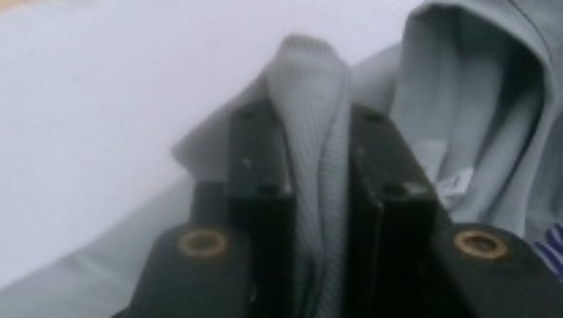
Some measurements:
pixel [58, 110] distance to camera	29.0 cm
pixel [121, 9] range from camera	38.1 cm
sensor-to-pixel [159, 39] distance	35.8 cm
pixel [474, 93] compared to pixel [390, 205], nearer	pixel [390, 205]
measured depth of pixel [452, 175]	22.4 cm
